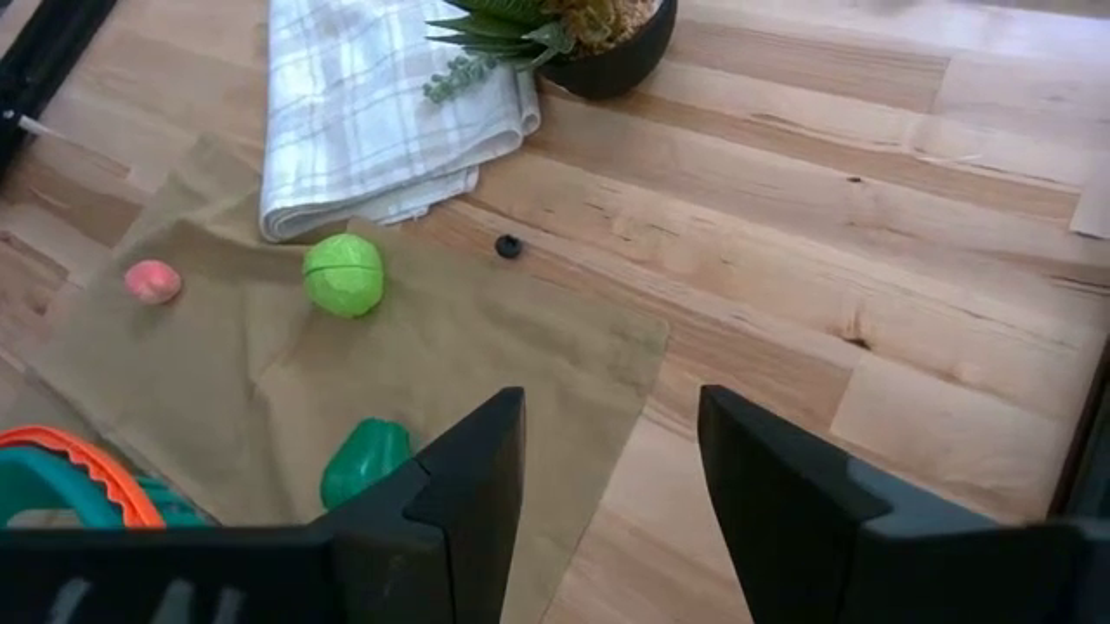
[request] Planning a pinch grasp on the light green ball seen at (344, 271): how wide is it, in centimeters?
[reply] roughly 4.7 centimeters
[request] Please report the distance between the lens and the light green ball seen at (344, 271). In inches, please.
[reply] roughly 13.4 inches
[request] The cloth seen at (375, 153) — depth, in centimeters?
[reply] roughly 38.0 centimeters
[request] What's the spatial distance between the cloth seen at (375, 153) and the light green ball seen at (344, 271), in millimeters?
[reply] roughly 91 millimeters
